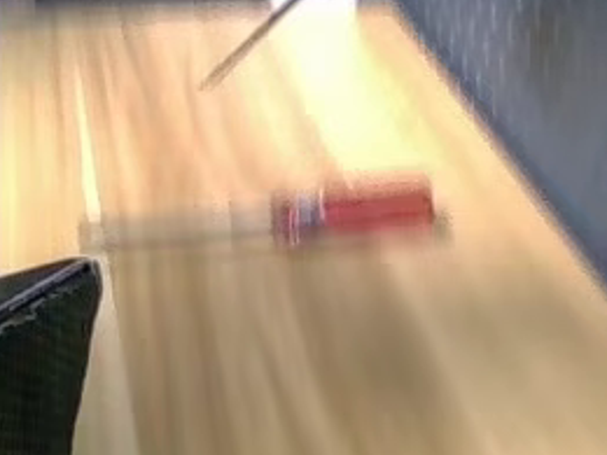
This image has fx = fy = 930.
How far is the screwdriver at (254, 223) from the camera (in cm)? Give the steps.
True size ≈ 18.2 cm
Opposite edges: (84, 246), (434, 200)
Apparent size = √((434 - 84)² + (246 - 200)²) = 353 px
Distance = focal length · true size / apparent size = 930 · 18.2 / 353 = 47.9 cm
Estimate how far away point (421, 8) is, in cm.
68.0
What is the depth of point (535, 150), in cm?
54.2
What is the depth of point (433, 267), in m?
0.47
